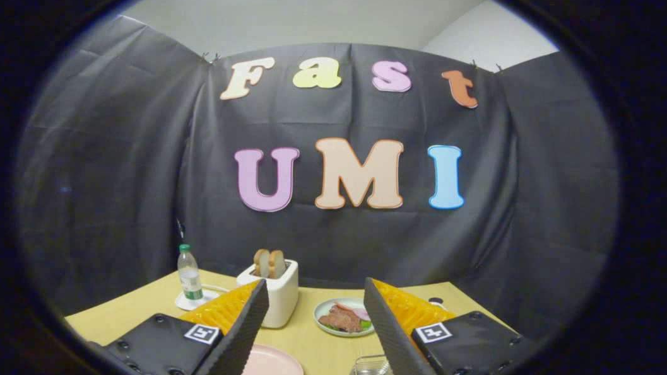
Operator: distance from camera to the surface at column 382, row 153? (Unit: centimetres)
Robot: 83 centimetres
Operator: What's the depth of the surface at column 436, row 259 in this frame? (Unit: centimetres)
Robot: 76 centimetres
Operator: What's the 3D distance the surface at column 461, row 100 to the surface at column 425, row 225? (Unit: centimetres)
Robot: 78 centimetres
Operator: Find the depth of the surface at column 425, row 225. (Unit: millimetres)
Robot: 793 millimetres
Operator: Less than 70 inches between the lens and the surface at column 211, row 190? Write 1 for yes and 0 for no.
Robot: 1
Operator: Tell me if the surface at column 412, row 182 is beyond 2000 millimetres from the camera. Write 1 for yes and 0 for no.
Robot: 0
